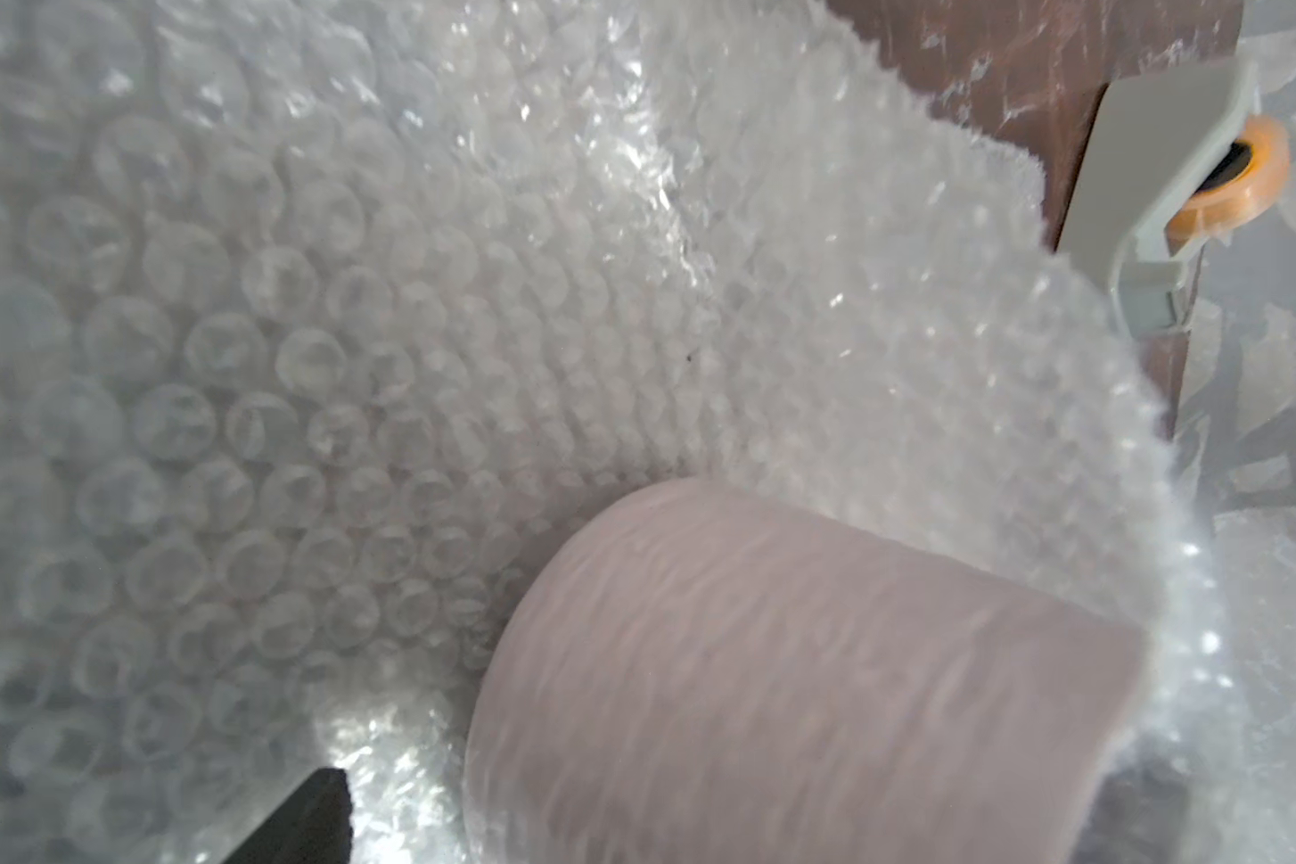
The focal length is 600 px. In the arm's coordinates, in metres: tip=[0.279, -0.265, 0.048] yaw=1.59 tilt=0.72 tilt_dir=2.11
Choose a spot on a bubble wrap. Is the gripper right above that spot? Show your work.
Bubble wrap: at (265, 256)
Spot straight below the gripper: (479, 702)
Error right in the image ≈ -0.033 m
Error up in the image ≈ 0.079 m
Image right, in the arm's axes = (cos(yaw), sin(yaw)) = (cos(1.59), sin(1.59)) = (-0.019, 1.000)
Image up, in the arm's axes = (-sin(yaw), cos(yaw)) = (-1.000, -0.019)
Move = error right × image right + error up × image up = -0.033 × (-0.019, 1.000) + 0.079 × (-1.000, -0.019) = (-0.078, -0.035) m
Target = tip + move = (0.279, -0.265) + (-0.078, -0.035) = (0.201, -0.300) m
Length of the move = √((-0.078)² + (-0.035)²) = 0.085 m
Lined up (within 0.02 m)? 0.085 ≥ 0.02, so no
